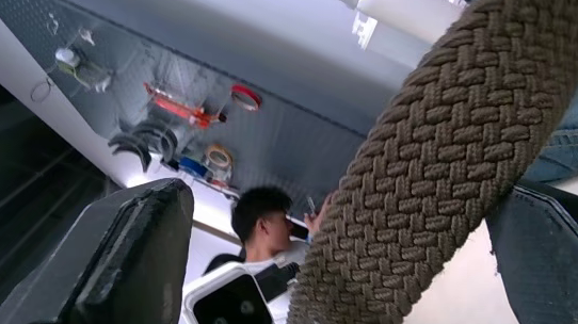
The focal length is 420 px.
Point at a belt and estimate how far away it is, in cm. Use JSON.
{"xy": [442, 159], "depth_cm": 8.2}
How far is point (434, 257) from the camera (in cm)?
8.7
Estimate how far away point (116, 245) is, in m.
0.06
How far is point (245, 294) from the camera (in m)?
0.26
